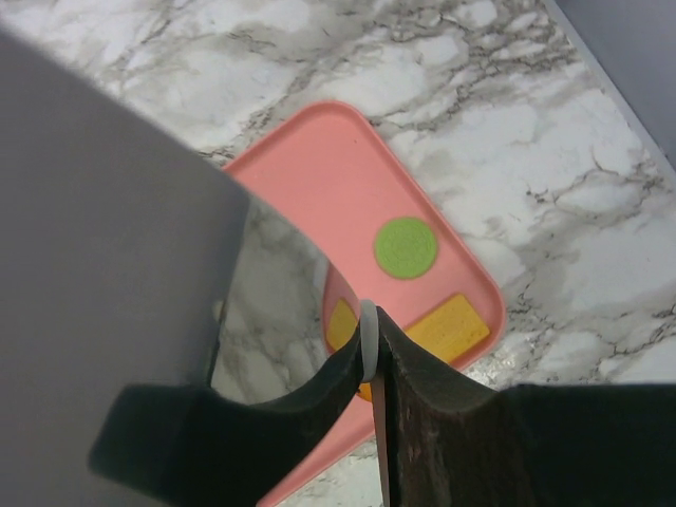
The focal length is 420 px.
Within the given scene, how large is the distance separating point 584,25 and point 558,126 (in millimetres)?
91

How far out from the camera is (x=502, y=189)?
11.94 inches

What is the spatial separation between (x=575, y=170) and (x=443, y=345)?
160 mm

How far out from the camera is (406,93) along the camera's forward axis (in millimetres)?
317

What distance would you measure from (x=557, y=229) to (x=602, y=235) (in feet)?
0.104

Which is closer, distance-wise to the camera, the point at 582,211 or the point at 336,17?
the point at 582,211

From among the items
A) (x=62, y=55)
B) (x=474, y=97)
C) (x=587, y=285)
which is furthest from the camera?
(x=62, y=55)

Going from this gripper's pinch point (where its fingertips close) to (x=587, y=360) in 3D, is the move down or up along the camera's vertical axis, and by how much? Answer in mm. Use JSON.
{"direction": "down", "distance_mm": 53}

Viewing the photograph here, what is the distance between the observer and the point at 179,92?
0.338 meters

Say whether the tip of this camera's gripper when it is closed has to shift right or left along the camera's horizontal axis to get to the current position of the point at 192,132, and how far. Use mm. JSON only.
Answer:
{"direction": "left", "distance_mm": 114}

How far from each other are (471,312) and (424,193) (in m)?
0.090

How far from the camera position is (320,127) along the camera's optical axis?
318 millimetres

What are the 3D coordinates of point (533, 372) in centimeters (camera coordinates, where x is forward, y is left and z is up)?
(29.0, -13.6, -8.2)

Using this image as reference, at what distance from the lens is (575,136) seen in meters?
0.301

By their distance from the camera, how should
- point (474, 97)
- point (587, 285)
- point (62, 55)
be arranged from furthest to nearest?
point (62, 55), point (474, 97), point (587, 285)

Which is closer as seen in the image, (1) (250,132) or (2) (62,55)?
(1) (250,132)

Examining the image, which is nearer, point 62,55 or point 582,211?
point 582,211

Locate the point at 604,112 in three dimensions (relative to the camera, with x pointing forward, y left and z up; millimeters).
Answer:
(300, -193, 106)

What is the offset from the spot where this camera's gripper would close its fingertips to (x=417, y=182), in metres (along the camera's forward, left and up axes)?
(0.161, -0.063, 0.075)

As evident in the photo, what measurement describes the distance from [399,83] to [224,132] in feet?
0.470

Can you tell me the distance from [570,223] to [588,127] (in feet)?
0.239

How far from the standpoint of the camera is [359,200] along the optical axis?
310 mm

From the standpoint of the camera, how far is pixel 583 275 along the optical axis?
29.2 cm

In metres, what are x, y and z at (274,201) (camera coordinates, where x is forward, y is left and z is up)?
(0.317, 0.051, 0.042)

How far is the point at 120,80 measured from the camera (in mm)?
344

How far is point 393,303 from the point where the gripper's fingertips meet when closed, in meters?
0.159

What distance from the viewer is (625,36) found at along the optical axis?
0.304m
